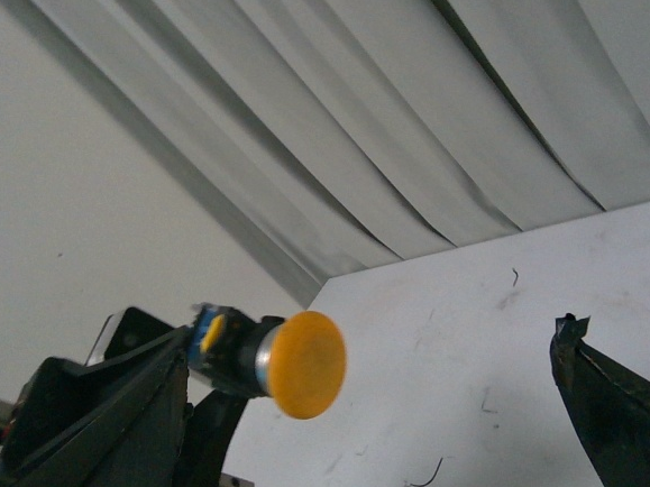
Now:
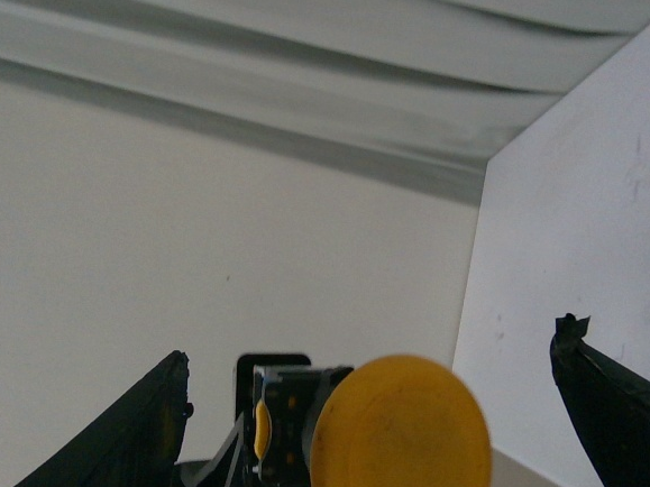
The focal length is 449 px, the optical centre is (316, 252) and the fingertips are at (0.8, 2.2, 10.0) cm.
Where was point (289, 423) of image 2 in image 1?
[230, 336]
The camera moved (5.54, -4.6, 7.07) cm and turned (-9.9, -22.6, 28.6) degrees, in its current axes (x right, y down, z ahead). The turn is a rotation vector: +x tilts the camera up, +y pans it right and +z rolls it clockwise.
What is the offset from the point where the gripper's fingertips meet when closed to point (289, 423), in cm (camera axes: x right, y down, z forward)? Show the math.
In image 1: (230, 336)
Lens distortion: small
With the camera's turn undone = (230, 336) rotated by (9.9, 22.6, -28.6) degrees = (434, 247)
Shift in y = 247 − 423 = -176 px
Pixels from centre = 247 − 252 = -5 px
Depth = (focal length × move down − pixels from centre × move ahead) / shift = (449 × (-4.6) − (-5) × 7.07) / (-176) = (-2065.4 − (-35.35)) / (-176) = -2030.05 / (-176) = 11.5 cm
Right of the camera = (x − centre x) × depth / focal length = (289 − 316) × 11.5 / 449 = -0.7 cm
Down from the camera = (y − centre y) × depth / focal length = (423 − 252) × 11.5 / 449 = 4.4 cm
From the fingertips = (right, down, depth) − fingertips = (-0.7, 4.4, 11.5) − (0.8, 2.2, 10.0) = (-1.5, 2.2, 1.5) cm
Would closing now pinch that exact spot? no
